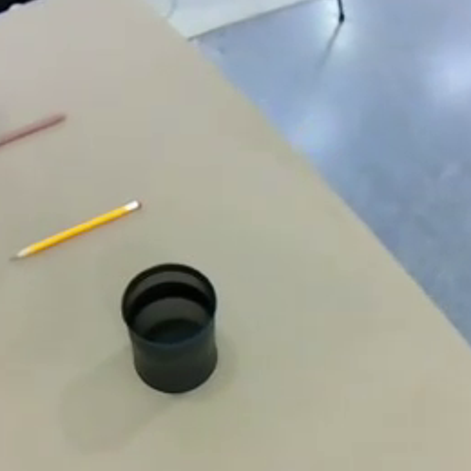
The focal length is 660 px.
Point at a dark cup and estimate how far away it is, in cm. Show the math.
Position in the image: (169, 301)
Opposite edges: (169, 265), (169, 392)
Size in pixels = 392 - 265 = 127 px
True size ~ 11.9 cm
Depth = focal length * true size / size in pixels = 660 * 11.9 / 127 = 61.8 cm
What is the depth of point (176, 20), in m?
2.40
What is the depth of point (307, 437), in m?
0.59
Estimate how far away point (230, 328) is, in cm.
65.6
